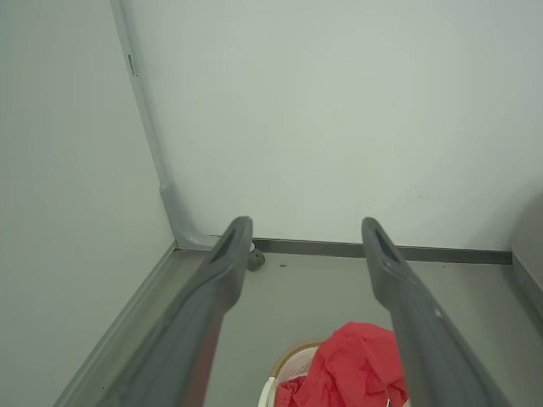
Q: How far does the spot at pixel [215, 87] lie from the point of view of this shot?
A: 58.5 cm
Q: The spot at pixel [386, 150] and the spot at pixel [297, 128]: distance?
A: 20.2 cm
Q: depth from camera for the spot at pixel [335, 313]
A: 60.5 cm
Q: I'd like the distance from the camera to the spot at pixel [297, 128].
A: 59.7 cm
